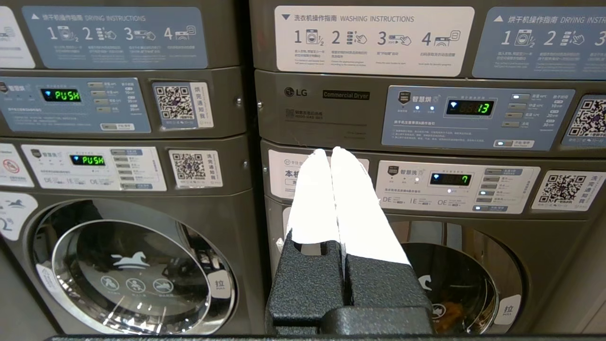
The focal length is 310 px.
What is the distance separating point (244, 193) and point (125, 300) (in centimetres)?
52.9

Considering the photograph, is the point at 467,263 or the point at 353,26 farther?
the point at 467,263

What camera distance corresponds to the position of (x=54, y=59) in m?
0.53

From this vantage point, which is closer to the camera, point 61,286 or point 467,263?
point 467,263

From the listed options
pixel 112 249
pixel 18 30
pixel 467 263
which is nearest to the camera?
pixel 18 30

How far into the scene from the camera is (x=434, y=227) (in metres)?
0.63

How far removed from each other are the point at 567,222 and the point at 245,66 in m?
0.70

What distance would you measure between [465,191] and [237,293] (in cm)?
62.2

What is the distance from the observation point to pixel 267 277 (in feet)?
2.80

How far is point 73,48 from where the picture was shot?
1.697 ft

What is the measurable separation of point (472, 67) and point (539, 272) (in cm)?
52.6

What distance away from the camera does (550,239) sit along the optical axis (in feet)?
2.10

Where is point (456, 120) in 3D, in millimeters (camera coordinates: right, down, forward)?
(250, -83, 507)

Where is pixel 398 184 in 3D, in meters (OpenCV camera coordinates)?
(0.175, 0.026, 0.579)

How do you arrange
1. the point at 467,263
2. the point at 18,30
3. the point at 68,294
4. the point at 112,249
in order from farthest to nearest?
the point at 68,294 > the point at 112,249 > the point at 467,263 > the point at 18,30

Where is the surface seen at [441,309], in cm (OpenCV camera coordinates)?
(35.2, 35.8, 79.3)

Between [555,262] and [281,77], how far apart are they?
2.326 feet

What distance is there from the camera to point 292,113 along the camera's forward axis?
54.2cm

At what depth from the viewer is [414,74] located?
47.8cm

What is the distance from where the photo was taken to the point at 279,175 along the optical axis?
61.6 centimetres

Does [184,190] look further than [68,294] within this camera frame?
No

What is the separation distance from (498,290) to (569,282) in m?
0.16

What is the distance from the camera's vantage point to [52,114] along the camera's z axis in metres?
0.58
